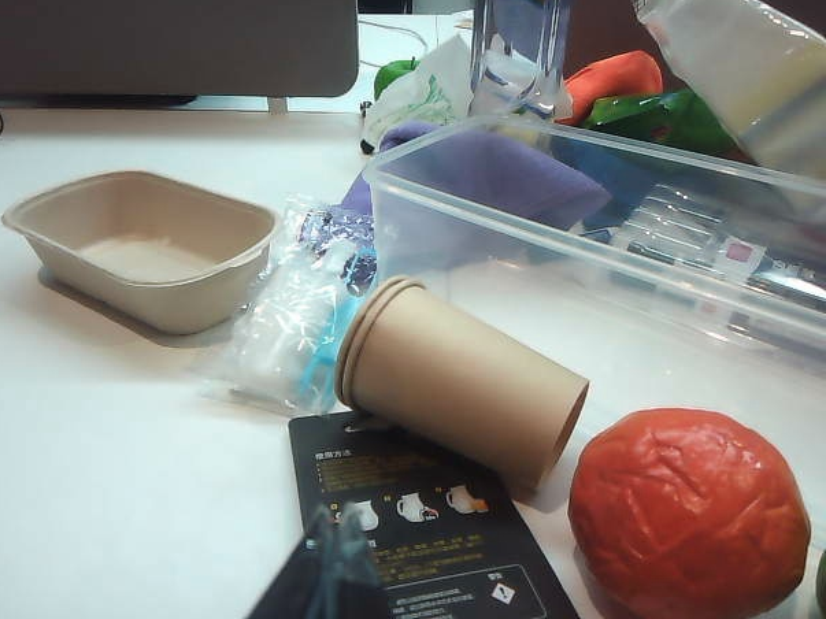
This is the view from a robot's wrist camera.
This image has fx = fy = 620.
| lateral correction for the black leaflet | Right. |
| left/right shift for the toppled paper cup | 3.5 cm to the right. |
